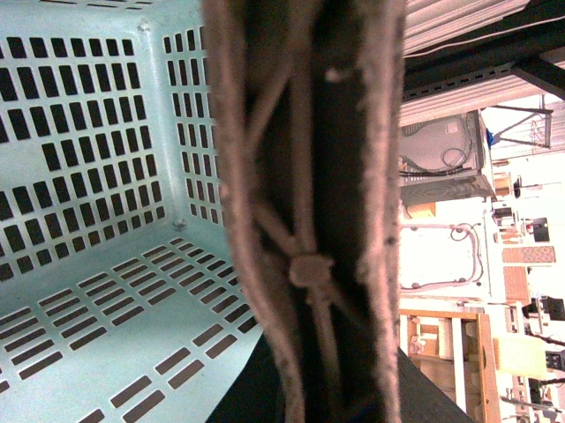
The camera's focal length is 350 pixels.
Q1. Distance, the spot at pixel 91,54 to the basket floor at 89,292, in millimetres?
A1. 194 millimeters

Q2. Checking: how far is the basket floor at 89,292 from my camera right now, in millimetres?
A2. 296 millimeters

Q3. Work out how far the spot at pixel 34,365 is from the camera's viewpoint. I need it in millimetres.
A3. 238 millimeters

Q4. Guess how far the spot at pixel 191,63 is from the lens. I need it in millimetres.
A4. 286 millimeters

